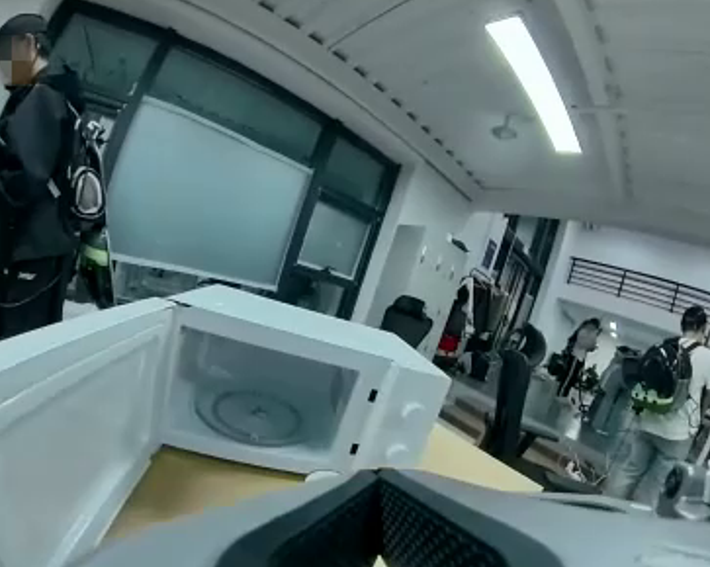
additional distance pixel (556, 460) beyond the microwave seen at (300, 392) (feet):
4.7
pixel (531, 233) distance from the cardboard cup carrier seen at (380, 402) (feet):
Not visible
